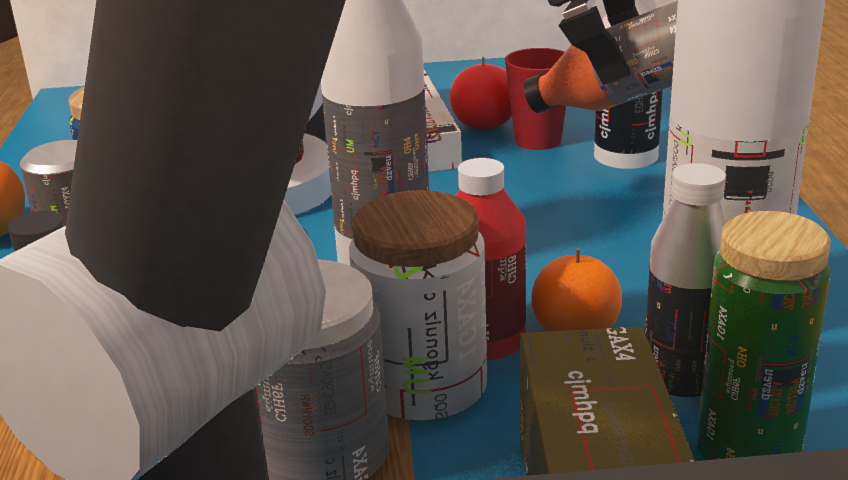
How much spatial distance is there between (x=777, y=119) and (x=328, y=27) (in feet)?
1.36

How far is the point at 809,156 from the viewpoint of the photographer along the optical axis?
105.97 inches

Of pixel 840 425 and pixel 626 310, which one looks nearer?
pixel 840 425

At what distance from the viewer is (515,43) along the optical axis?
4.256 feet

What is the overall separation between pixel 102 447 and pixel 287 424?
0.20 meters

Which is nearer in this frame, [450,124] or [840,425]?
[840,425]

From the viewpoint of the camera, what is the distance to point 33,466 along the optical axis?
0.66 metres

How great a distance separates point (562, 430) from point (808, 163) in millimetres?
2304

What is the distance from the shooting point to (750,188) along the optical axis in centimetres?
68.3

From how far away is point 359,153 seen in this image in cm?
78.1

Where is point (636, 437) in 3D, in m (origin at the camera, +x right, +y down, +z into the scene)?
(0.106, 0.099, 0.538)

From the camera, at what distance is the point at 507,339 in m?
0.74

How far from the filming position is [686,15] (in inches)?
26.07

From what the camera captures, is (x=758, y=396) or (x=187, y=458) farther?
(x=758, y=396)

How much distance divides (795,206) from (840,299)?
12.0cm

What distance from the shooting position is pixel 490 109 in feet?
3.51

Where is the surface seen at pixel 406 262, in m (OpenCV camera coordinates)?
(-0.010, 0.013, 0.627)
